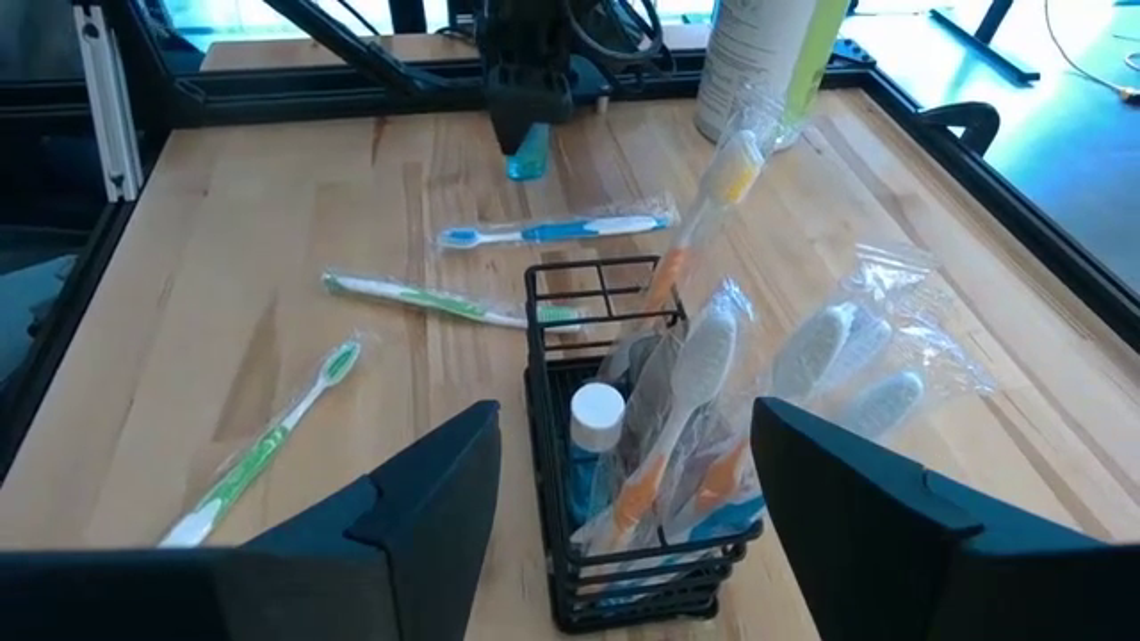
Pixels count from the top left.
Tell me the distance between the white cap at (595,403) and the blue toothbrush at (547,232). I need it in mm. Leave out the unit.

242

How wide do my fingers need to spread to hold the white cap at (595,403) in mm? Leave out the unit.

21

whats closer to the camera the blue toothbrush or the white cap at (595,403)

white cap

